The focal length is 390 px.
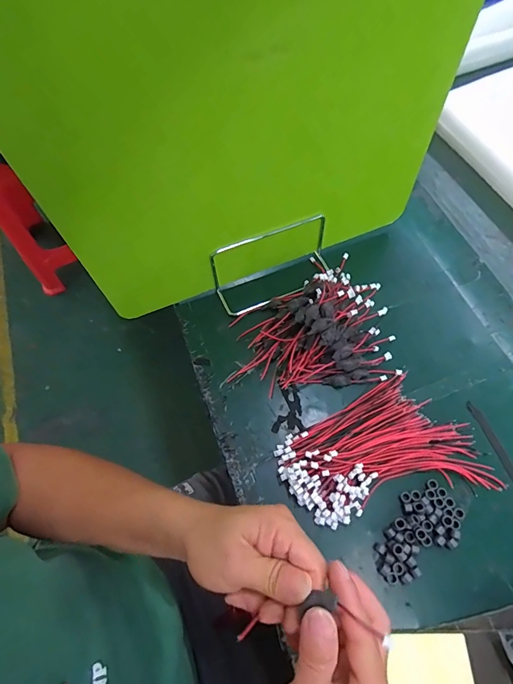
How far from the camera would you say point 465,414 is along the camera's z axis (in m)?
0.43

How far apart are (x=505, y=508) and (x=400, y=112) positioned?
0.40m

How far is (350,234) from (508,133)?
0.33 meters

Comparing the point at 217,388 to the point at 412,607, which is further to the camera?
the point at 217,388

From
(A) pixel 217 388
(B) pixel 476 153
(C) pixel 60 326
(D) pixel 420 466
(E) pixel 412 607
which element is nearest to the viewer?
(E) pixel 412 607

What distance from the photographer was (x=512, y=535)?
0.38 m

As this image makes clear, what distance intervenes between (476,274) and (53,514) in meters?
0.54

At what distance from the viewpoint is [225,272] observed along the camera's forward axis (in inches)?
19.02

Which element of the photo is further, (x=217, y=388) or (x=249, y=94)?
(x=217, y=388)

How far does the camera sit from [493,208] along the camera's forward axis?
58.7 cm

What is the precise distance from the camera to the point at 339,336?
0.45 metres

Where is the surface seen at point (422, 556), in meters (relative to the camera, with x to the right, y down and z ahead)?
(0.157, 0.203, 0.370)

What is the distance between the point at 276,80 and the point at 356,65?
70mm

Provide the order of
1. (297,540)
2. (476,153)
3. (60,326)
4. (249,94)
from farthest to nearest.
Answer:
(60,326) → (476,153) → (249,94) → (297,540)

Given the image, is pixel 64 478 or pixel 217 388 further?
pixel 217 388

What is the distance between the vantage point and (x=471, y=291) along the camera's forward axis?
1.639 feet

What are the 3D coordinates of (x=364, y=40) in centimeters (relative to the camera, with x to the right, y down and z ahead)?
(8.4, -23.4, 30.2)

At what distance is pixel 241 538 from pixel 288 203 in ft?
1.08

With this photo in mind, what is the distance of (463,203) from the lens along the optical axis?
22.41 inches

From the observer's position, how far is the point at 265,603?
0.26 m

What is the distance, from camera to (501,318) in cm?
48.1

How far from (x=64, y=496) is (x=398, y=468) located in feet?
1.03

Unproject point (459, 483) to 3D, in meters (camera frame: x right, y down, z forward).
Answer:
(0.207, 0.145, 0.398)
